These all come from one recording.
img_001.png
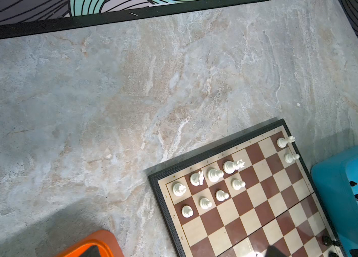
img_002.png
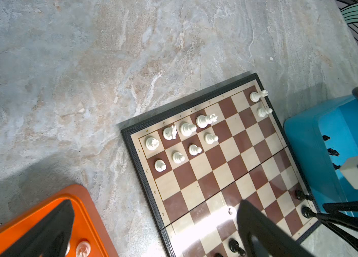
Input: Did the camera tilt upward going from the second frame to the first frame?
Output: Yes.
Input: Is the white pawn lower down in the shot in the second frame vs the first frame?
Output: No.
